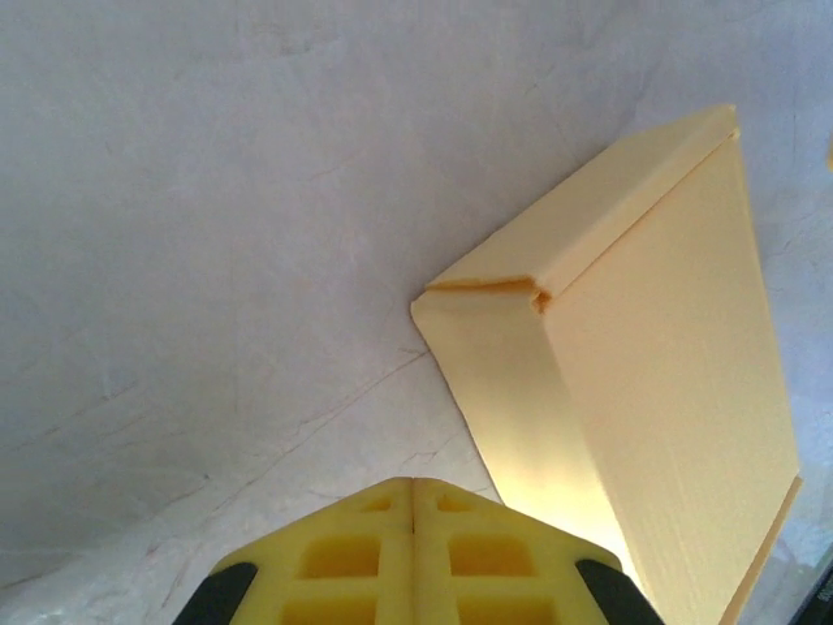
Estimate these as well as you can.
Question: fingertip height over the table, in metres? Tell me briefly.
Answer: The tool tip's height over the table is 0.038 m.

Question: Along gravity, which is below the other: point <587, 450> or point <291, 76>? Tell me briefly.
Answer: The one that's lower is point <291, 76>.

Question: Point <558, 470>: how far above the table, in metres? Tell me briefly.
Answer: Relative to the table, the height of point <558, 470> is 0.030 m.

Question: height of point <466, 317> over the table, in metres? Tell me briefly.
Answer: Point <466, 317> is 0.022 m above the table.

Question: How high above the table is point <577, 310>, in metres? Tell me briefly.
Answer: Relative to the table, the height of point <577, 310> is 0.041 m.

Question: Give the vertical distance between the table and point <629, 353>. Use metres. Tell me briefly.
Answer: Measured up from the table, point <629, 353> is at 0.042 m.

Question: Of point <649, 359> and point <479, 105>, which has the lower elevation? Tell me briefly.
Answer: The one that's lower is point <479, 105>.

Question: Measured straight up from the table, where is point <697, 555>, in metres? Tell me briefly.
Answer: Measured up from the table, point <697, 555> is at 0.042 m.

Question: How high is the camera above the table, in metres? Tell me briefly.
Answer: The lens's height over the table is 0.110 m.

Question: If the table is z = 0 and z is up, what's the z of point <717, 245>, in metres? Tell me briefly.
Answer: Relative to the table, the height of point <717, 245> is 0.042 m.

